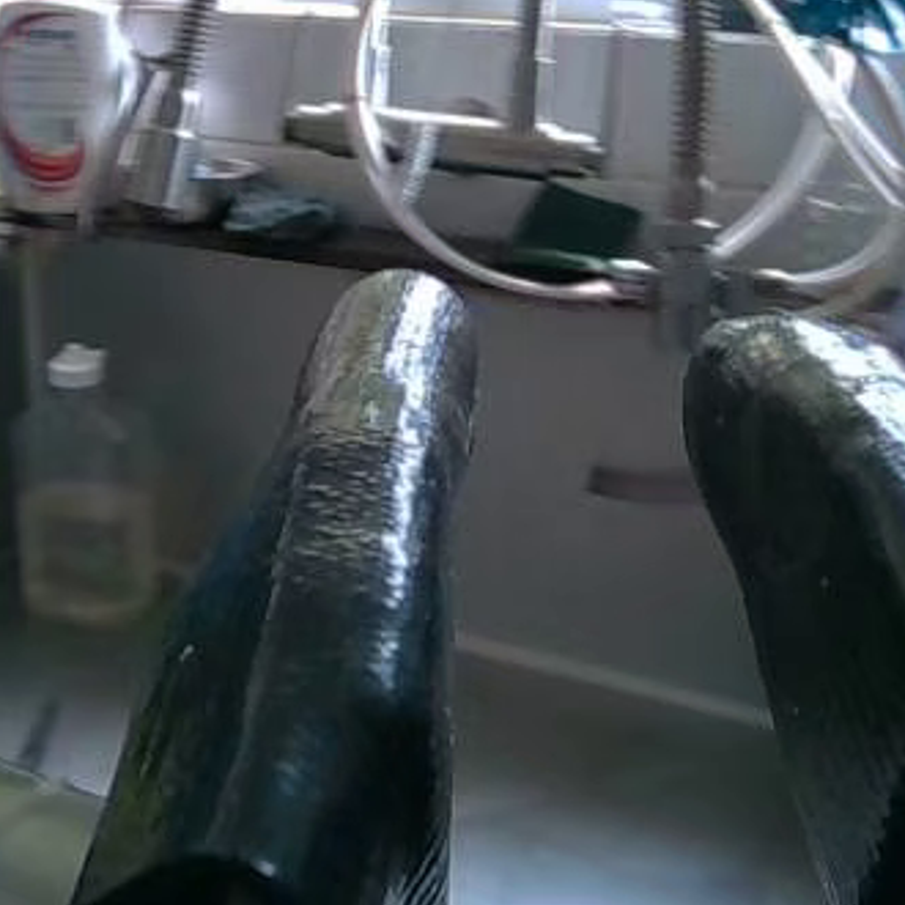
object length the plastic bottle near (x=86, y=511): 16.5 cm
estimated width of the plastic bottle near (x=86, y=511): 7.4 cm
